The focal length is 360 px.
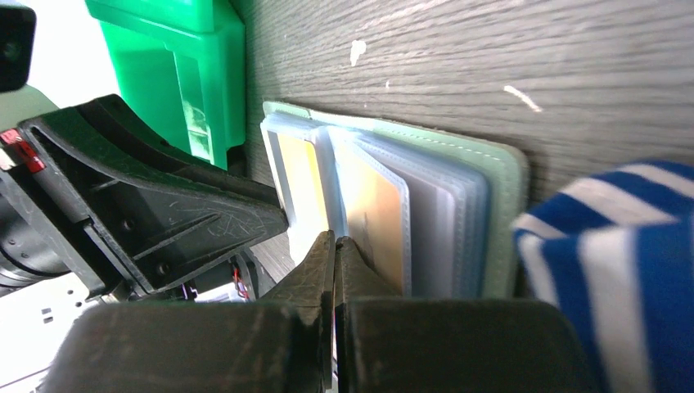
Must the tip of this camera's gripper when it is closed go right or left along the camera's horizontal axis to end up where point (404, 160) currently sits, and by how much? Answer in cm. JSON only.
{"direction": "right", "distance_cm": 2.1}

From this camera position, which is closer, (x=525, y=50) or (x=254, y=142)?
(x=525, y=50)

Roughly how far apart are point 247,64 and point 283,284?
0.184 metres

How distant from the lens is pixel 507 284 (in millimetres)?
89

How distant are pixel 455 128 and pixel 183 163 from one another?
160mm

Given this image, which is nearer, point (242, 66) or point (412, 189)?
point (412, 189)

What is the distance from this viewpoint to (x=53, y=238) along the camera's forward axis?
0.165 meters

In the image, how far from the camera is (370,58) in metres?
0.116

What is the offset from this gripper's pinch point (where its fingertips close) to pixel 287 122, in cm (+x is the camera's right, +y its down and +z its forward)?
(-2.4, -5.6, 2.2)

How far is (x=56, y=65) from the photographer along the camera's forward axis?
57.4cm

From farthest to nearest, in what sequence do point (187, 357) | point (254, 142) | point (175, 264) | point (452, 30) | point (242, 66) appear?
point (254, 142), point (242, 66), point (175, 264), point (452, 30), point (187, 357)

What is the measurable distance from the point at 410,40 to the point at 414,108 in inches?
0.73

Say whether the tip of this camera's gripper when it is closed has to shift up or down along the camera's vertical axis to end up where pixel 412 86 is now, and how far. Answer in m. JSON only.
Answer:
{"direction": "up", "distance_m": 0.051}

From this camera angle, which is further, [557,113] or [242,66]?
[242,66]

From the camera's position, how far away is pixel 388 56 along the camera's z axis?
4.22 inches

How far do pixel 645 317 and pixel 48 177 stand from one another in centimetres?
20.8

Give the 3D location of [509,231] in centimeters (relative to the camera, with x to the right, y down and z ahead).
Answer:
(4.0, 0.7, 8.4)

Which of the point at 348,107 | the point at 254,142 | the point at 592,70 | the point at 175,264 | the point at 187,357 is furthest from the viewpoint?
the point at 254,142

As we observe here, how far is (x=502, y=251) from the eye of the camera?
0.286ft

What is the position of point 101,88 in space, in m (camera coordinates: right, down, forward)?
(-0.421, -0.196, 0.611)

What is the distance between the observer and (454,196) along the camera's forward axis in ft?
0.288

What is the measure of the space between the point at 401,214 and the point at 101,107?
175 mm

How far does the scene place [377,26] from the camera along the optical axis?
108 mm

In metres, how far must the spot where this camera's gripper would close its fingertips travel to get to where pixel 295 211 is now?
0.041

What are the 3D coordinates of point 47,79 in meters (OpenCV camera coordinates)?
(-0.484, -0.200, 0.574)

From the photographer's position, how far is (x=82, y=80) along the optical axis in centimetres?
59.5
